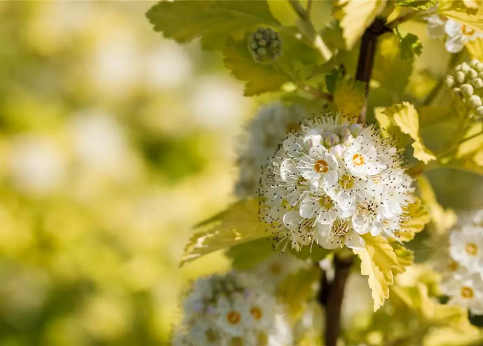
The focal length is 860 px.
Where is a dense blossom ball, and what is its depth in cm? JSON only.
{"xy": [333, 186], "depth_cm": 22.0}
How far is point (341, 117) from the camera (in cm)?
23.2
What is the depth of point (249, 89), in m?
0.25
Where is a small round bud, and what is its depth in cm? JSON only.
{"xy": [265, 45], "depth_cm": 24.6}
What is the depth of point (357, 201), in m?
0.22
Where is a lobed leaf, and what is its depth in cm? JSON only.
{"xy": [226, 230], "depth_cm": 24.4}
